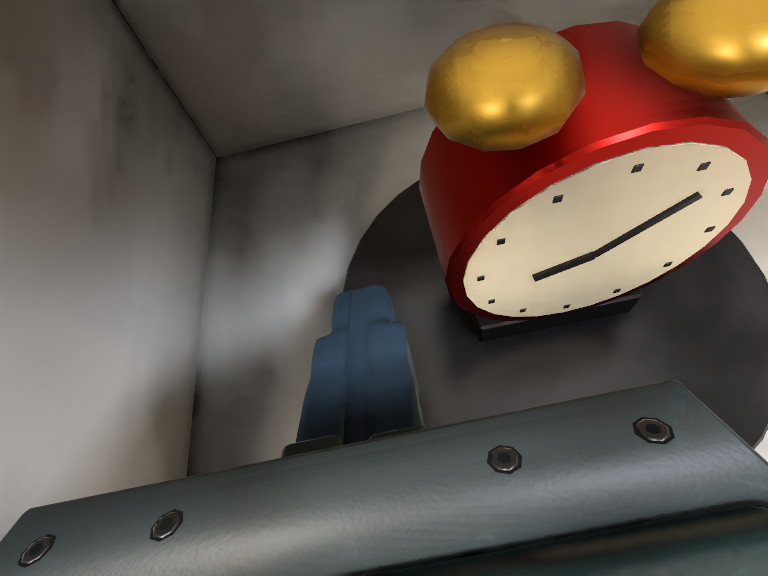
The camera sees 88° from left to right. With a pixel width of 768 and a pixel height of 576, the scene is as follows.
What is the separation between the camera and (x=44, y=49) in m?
0.14

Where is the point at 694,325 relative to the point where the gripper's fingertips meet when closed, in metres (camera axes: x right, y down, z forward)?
(0.123, 0.005, -0.004)

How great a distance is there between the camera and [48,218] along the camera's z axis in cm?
12.1

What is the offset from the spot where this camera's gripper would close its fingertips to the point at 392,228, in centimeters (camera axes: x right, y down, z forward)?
(1.1, -3.8, 4.2)

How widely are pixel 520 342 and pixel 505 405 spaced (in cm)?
2.6

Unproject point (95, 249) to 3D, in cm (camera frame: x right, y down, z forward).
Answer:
(-10.0, -1.3, 13.7)

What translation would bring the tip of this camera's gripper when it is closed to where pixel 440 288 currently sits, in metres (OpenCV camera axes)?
(0.032, -0.008, 0.021)

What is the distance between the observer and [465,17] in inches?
8.26

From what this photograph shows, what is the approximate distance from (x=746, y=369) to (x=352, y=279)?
15.1 centimetres

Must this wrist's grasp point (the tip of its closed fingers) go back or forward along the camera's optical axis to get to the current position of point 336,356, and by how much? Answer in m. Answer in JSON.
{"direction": "back", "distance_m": 0.043}

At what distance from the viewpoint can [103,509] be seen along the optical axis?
64 mm

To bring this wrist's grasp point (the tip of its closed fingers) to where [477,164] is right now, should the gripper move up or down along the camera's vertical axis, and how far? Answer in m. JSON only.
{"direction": "up", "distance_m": 0.039}

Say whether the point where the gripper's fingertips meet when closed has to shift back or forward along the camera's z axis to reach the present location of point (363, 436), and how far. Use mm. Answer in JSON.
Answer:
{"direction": "back", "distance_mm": 69}

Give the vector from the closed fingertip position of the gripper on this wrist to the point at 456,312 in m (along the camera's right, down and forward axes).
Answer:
(0.037, 0.002, 0.014)

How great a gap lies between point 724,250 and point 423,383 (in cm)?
13.4

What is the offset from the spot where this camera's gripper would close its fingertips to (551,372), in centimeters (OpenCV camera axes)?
(6.9, 2.3, -0.4)

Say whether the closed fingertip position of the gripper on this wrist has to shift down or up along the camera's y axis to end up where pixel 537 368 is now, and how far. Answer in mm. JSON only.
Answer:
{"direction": "down", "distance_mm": 22}

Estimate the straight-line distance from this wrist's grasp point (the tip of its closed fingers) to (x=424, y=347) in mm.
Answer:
29

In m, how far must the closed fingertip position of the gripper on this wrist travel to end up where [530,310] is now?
0.06

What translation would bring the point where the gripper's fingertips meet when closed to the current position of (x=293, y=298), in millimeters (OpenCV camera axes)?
(-38, -3, 42)
